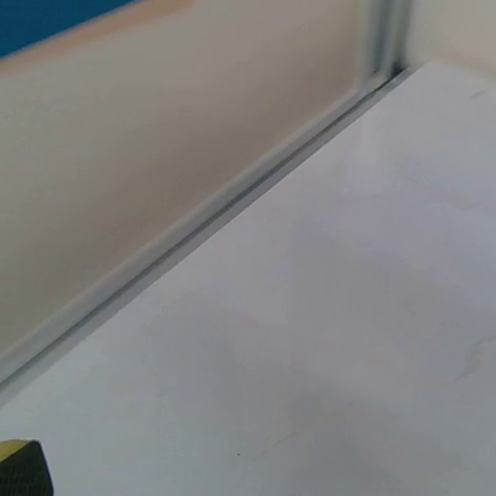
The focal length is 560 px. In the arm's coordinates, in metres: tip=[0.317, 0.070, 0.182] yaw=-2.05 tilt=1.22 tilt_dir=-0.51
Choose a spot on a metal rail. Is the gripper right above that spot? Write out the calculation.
Metal rail: pixel (216, 212)
Where the gripper would land: below the picture
Gap right in the picture ≈ -0.062 m
Gap up in the picture ≈ 0.273 m
Picture right, in the arm's axes = (cos(yaw), sin(yaw)) = (cos(-2.05), sin(-2.05)) = (-0.461, -0.887)
Picture up, in the arm's axes = (-sin(yaw), cos(yaw)) = (0.887, -0.461)
Move = gap right × picture right + gap up × picture up = -0.062 × (-0.461, -0.887) + 0.273 × (0.887, -0.461) = (0.271, -0.071) m
Target = tip + move = (0.317, 0.070) + (0.271, -0.071) = (0.588, -0.001) m
Distance to move = √(0.271² + (-0.071)²) = 0.280 m
Lined up (within 0.02 m)? 0.280 ≥ 0.02, so no
